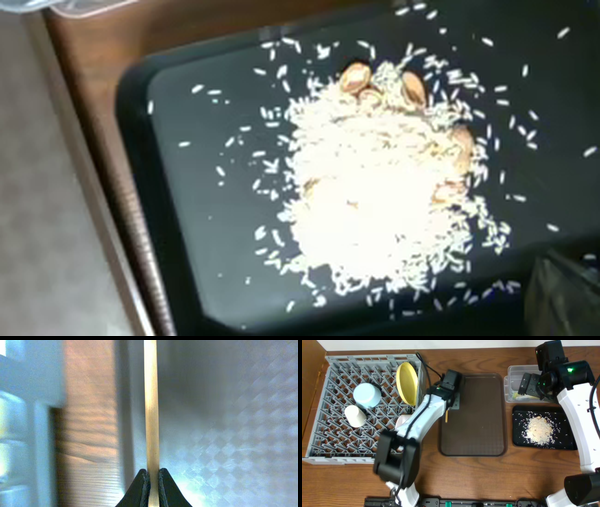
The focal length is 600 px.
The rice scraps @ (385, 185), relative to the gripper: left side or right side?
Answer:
Right
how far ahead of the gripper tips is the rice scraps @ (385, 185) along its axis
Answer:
20.1 centimetres
